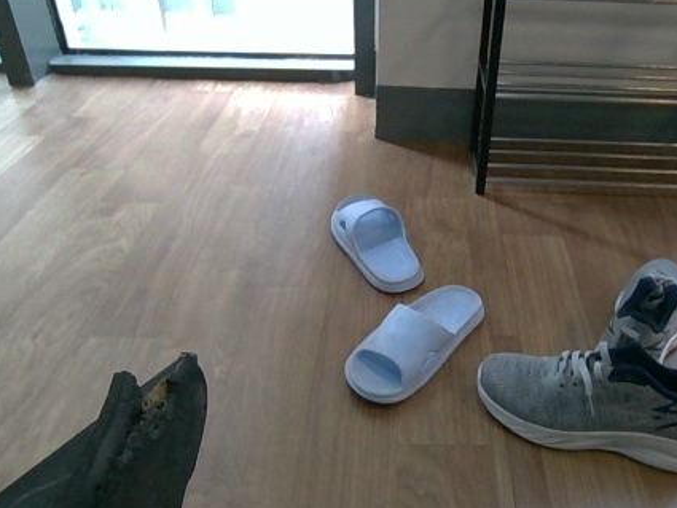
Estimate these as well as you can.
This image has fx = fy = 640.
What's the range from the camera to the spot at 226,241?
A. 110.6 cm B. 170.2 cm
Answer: A
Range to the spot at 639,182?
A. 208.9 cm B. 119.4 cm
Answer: B
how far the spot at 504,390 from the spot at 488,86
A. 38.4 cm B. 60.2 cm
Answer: B
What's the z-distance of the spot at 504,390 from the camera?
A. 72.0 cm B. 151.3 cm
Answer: A
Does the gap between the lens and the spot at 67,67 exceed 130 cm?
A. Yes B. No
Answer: A
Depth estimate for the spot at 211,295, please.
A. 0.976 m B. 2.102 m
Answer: A
